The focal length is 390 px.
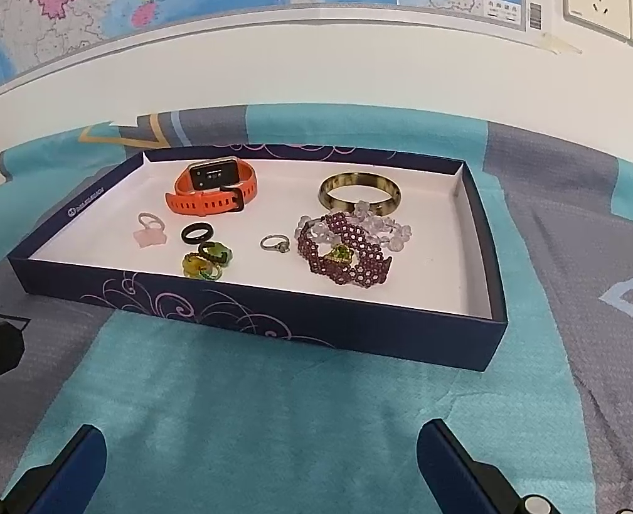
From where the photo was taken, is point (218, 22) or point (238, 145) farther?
point (218, 22)

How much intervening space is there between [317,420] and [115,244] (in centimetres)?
20.0

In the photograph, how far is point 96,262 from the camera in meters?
0.238

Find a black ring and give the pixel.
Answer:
[197,233]

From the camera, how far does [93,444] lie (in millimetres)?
84

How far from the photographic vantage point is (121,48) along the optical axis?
379mm

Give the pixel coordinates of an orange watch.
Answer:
(213,189)

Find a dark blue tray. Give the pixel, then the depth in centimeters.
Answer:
(257,317), 17.3 centimeters

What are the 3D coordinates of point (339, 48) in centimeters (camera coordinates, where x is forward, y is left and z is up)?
(35.7, -3.1, 21.7)

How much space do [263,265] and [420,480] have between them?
14.8cm

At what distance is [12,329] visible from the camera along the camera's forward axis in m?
0.105

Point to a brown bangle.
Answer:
(361, 190)

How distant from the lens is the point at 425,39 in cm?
33.4

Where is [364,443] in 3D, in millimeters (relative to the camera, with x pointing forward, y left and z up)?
(135, -20, -70)

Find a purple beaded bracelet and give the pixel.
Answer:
[345,255]

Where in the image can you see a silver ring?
(276, 243)

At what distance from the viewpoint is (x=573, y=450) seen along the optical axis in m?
0.122

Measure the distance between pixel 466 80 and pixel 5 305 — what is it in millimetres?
454

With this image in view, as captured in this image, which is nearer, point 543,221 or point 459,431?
point 459,431

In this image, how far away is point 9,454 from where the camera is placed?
0.385 feet

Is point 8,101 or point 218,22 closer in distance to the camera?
point 218,22

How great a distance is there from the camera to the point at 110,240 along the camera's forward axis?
260 millimetres

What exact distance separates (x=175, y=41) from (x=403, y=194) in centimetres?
30.6
